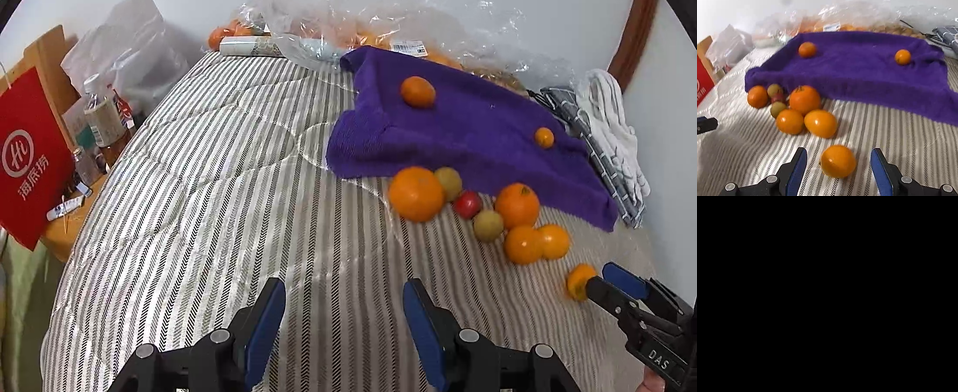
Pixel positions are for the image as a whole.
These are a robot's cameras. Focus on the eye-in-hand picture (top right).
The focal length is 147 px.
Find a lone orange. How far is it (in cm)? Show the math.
Pixel: (838, 161)
Edge pixels: (819, 161), (856, 161)
Size in the image = 856 − 819 = 37 px
Real size ≈ 3.4 cm
Depth = focal length × real size ÷ size in the image = 147 × 3.4 ÷ 37 = 13.5 cm
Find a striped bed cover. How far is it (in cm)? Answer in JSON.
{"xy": [906, 165], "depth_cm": 13.7}
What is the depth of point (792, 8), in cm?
44.2
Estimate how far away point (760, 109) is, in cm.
22.4
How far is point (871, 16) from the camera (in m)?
0.351
